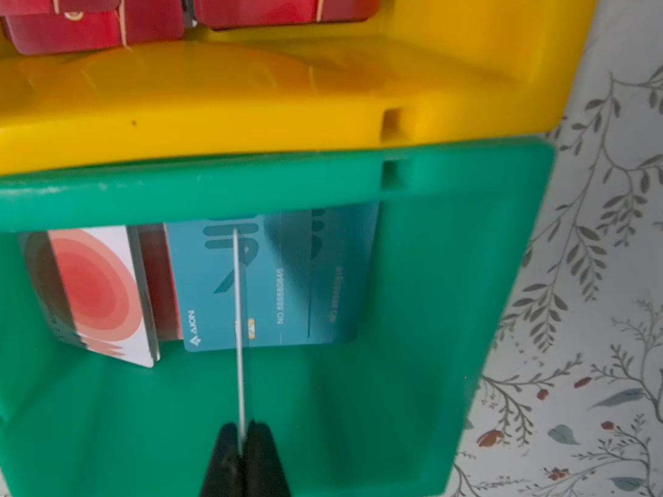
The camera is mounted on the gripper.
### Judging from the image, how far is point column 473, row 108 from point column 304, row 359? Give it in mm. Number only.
128

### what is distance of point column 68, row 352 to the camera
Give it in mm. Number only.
172

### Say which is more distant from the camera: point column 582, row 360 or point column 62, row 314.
point column 582, row 360

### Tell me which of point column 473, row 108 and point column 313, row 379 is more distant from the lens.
point column 313, row 379

